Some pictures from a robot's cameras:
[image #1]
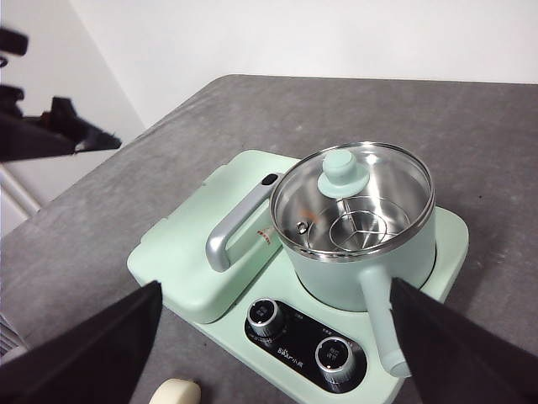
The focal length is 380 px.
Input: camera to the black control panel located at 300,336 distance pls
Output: 36.9 centimeters.
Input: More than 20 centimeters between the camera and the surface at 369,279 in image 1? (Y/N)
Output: Y.
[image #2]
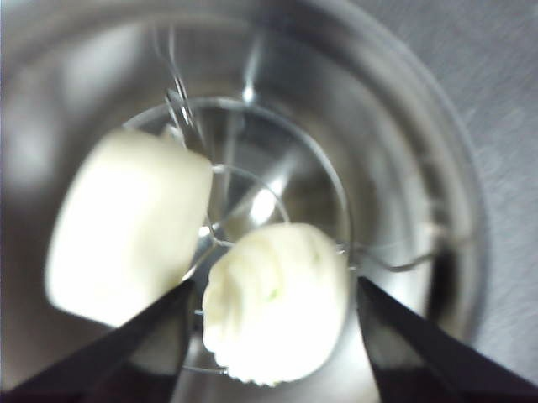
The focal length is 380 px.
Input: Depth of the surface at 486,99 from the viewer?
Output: 22.9 centimeters.
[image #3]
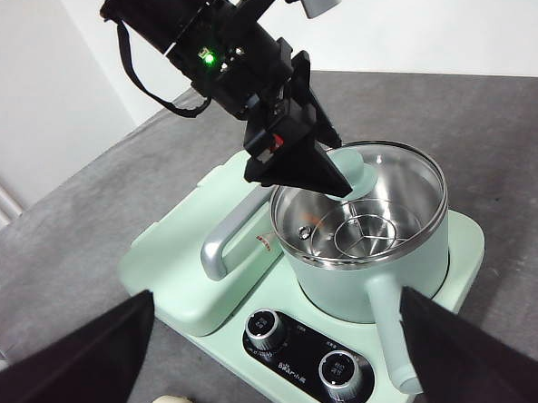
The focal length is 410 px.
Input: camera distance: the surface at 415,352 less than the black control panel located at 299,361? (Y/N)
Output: Y.
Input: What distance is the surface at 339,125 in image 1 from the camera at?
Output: 73.6 centimeters.
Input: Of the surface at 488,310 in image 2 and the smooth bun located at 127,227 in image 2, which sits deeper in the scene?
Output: The surface at 488,310 in image 2.
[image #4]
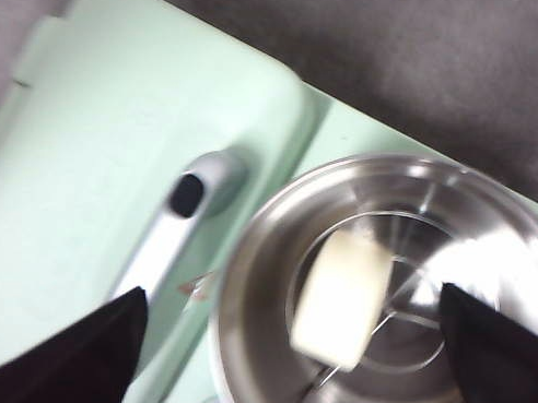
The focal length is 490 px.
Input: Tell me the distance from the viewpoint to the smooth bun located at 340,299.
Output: 21.3 centimeters.
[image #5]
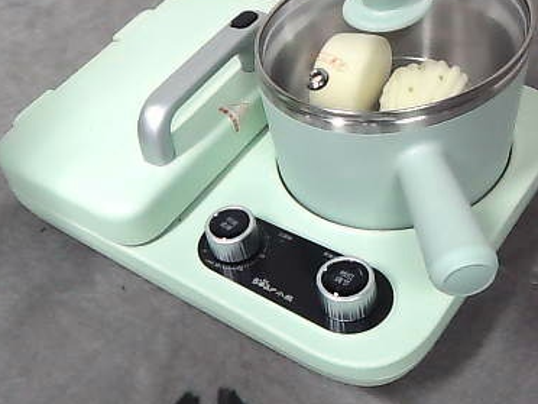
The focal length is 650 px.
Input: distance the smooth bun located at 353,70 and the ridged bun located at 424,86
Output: 4.2 centimeters.
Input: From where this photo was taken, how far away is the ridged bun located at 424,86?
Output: 39.7 centimeters.
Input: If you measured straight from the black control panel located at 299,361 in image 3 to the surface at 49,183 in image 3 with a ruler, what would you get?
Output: 143.0 centimeters.
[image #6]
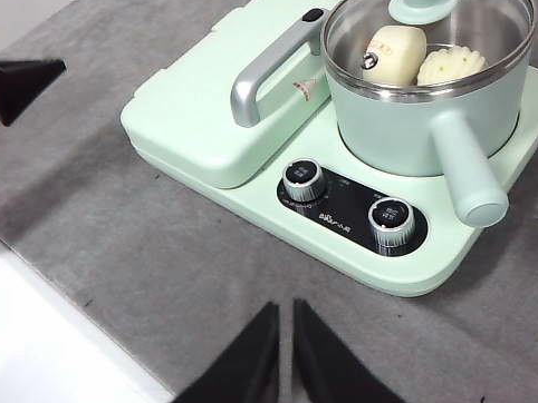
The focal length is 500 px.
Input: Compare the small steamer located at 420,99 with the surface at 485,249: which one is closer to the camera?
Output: The small steamer located at 420,99.
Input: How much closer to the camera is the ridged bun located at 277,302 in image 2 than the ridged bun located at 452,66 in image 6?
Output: 25.7 centimeters.
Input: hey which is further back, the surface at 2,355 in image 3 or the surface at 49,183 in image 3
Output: The surface at 49,183 in image 3.
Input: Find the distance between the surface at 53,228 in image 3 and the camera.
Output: 76.4 centimeters.
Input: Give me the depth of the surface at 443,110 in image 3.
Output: 67.0 centimeters.
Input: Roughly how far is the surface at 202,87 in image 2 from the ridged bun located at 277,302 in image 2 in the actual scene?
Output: 14.7 centimeters.
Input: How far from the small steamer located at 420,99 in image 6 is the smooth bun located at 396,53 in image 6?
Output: 6.3 centimeters.
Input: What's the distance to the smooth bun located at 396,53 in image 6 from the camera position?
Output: 38.5 centimeters.
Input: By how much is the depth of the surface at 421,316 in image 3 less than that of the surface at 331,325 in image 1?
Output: 26.6 centimeters.
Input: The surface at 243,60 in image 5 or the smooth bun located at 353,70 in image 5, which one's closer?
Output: The smooth bun located at 353,70 in image 5.
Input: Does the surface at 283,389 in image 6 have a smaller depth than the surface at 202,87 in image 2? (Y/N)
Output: N.
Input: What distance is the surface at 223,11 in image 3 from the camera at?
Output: 27.4 centimeters.
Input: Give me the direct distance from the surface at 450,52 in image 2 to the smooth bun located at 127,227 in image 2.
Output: 20.6 centimeters.
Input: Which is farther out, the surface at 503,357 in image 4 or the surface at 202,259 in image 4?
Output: The surface at 202,259 in image 4.
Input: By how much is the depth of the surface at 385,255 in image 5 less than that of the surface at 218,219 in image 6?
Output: 10.0 centimeters.
